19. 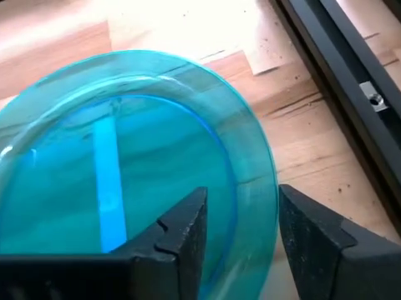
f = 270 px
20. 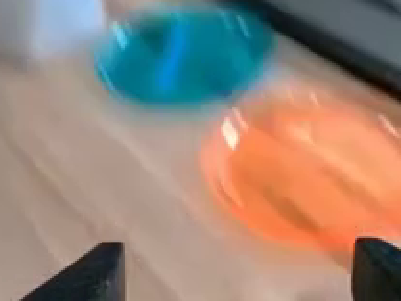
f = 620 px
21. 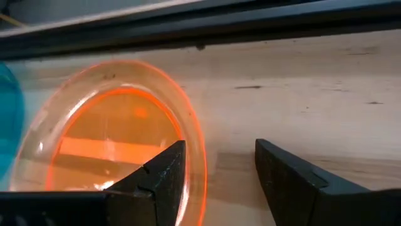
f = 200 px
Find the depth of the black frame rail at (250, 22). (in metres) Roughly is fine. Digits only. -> 0.11
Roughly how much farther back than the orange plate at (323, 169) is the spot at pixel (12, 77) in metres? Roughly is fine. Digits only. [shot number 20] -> 0.12
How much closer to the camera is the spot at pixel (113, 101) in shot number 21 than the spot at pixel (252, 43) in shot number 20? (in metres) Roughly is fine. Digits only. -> 0.41
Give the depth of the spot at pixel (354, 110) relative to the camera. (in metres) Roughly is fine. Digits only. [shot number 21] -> 0.09
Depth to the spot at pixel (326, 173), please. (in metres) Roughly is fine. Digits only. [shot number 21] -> 0.07
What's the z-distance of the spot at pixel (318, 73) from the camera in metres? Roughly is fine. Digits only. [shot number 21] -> 0.10
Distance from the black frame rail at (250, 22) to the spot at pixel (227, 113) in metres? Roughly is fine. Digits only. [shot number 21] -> 0.05
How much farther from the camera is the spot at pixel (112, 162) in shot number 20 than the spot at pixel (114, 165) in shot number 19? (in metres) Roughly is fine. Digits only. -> 0.32
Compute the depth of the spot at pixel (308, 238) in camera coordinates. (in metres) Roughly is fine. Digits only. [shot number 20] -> 0.39
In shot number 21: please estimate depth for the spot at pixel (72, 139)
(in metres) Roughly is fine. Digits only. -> 0.15
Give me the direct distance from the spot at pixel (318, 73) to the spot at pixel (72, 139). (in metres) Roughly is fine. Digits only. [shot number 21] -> 0.17
